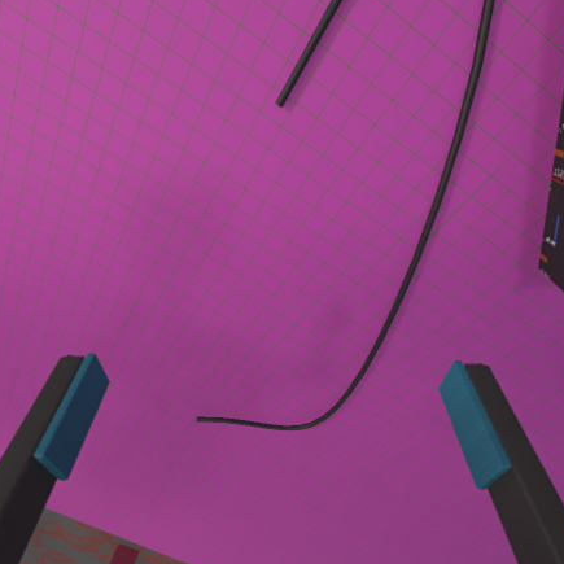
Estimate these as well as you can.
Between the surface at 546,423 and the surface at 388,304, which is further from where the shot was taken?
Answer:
the surface at 546,423
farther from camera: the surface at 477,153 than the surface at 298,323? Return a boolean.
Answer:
false
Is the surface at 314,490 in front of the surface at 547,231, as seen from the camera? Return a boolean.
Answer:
false
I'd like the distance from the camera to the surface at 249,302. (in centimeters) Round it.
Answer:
~21 cm
